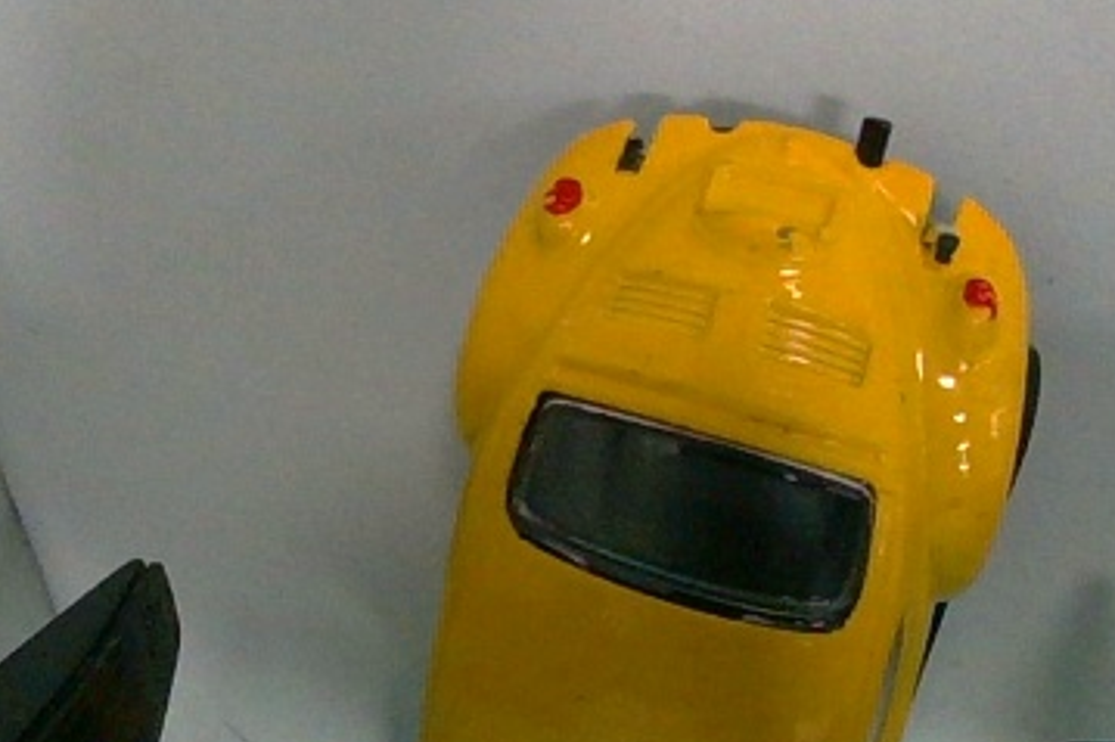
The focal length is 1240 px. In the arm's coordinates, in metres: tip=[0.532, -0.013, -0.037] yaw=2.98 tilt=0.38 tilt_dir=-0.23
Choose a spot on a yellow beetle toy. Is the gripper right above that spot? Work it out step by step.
Yellow beetle toy: pixel (715, 575)
Spot straight below the gripper: (650, 570)
Offset right in the image: about 0.007 m
Offset up in the image: about 0.010 m
Image right, in the arm's axes = (cos(yaw), sin(yaw)) = (cos(2.98), sin(2.98)) = (-0.987, 0.161)
Image up, in the arm's axes = (-sin(yaw), cos(yaw)) = (-0.161, -0.987)
Move = offset right * image right + offset up * image up = 0.007 * (-0.987, 0.161) + 0.010 * (-0.161, -0.987) = (-0.009, -0.009) m
New position = tip + move = (0.532, -0.013) + (-0.009, -0.009) = (0.523, -0.022) m
Distance to move = sqrt((-0.009)^2 + (-0.009)^2) = 0.013 m
Lined up (within 0.02 m)? 0.013 < 0.02, so yes
